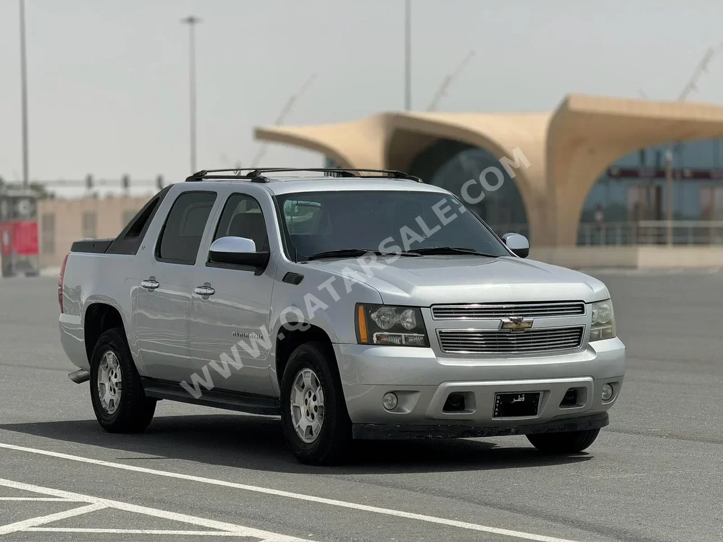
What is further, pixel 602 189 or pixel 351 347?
pixel 602 189

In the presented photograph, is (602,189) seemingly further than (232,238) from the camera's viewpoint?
Yes

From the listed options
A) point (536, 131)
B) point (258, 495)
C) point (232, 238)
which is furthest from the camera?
point (536, 131)

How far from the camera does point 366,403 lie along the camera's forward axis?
834 cm

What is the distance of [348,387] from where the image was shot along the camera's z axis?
8.40 metres

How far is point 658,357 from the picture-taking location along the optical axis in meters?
17.0

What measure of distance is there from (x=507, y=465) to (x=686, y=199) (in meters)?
64.2

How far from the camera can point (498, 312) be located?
27.7 ft

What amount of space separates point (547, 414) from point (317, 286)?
64.9 inches

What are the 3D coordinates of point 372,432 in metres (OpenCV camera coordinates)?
(0.07, 0.99, 8.41)

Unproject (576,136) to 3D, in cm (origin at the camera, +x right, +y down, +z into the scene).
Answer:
(817, -511, 5225)

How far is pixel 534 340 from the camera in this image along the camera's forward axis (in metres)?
8.55

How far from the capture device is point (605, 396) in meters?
8.90

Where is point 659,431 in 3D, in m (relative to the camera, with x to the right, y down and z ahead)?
(2.28, 1.23, 10.52)

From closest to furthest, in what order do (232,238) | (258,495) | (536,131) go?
(258,495), (232,238), (536,131)

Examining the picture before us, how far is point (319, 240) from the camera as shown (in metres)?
9.39

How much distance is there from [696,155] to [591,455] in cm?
6492

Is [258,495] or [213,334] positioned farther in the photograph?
[213,334]

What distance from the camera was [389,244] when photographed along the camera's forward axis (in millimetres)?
9516

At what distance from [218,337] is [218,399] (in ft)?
1.54

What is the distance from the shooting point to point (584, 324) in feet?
28.8

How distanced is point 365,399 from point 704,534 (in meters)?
2.40

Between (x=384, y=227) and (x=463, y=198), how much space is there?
6121 cm
